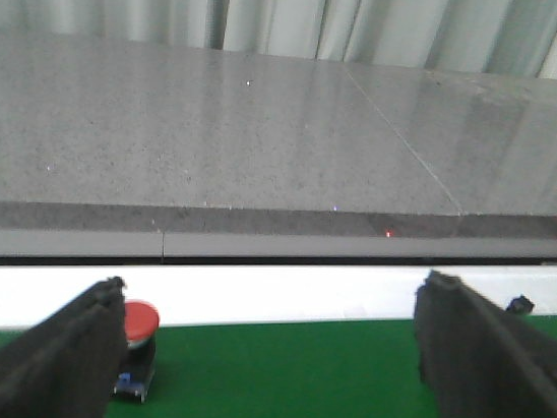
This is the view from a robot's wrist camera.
How far does the spot at pixel (155, 282) lie from the point of view of this shot? In millimetres, please. Digits only.
594
Q: distance between the spot at pixel (78, 216) and the spot at pixel (194, 179)? In millimetres, please. Digits only.
142
Compute the norm of the vector from the spot at pixel (435, 246) to the spot at pixel (155, 282). In millimetres, please. Digits only.
373
How far back from the lens is the spot at pixel (78, 216)? In millimetres, please. Digits only.
557
What's the distance to the spot at pixel (195, 134) from the camera position? In millimetres, please. Digits only.
730
